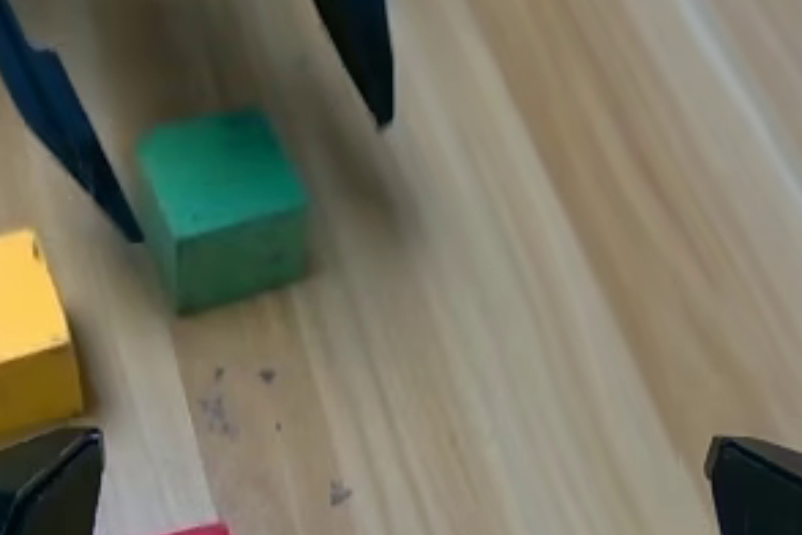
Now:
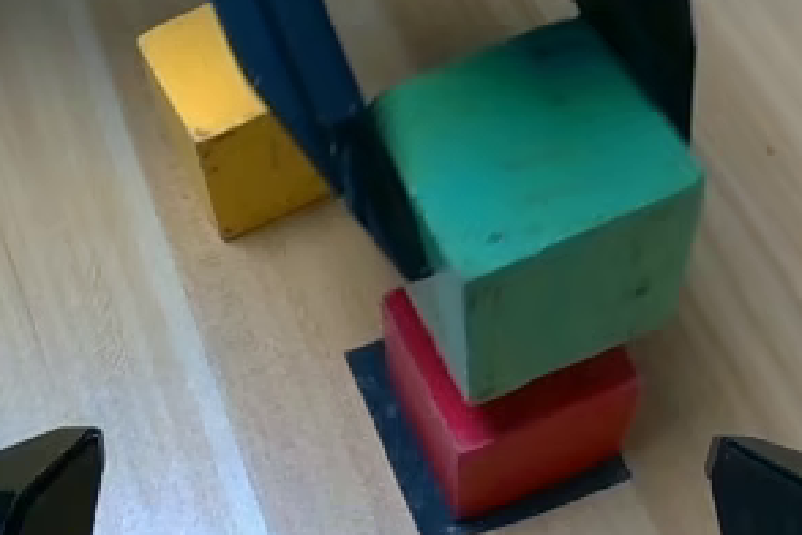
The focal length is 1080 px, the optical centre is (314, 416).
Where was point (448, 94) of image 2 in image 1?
moved
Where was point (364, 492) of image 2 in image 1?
out of view
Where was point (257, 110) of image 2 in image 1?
out of view
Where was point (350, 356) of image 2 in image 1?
out of view
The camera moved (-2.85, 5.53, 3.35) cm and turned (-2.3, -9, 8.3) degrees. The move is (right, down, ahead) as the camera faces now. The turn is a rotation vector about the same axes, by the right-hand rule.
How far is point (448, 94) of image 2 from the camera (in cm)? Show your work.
In image 1: it moved, so can't triangulate
Estimated depth ~ 18.4 cm
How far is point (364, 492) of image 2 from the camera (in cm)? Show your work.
In image 1: out of view, so can't triangulate
Estimated depth ~ 25.3 cm
